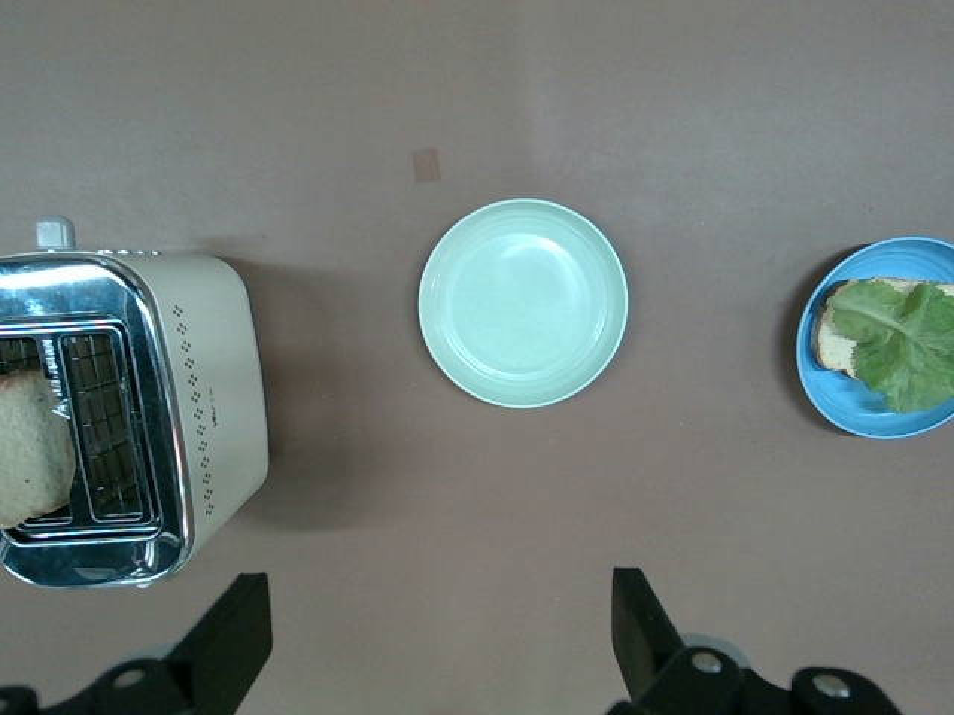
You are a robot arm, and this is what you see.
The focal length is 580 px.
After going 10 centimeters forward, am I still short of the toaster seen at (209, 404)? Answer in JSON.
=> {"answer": true}
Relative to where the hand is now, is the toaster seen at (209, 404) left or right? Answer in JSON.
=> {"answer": "left"}
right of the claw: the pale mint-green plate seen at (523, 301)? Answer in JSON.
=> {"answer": true}
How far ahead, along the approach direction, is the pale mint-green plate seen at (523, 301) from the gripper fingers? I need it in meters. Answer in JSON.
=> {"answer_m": 0.412}
